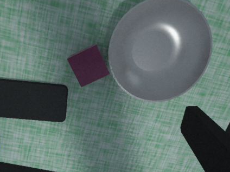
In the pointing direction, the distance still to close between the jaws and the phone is 8 in.
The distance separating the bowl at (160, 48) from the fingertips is 11 in.
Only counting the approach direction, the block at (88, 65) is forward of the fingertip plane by 7 in.
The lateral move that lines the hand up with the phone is 5 in left.
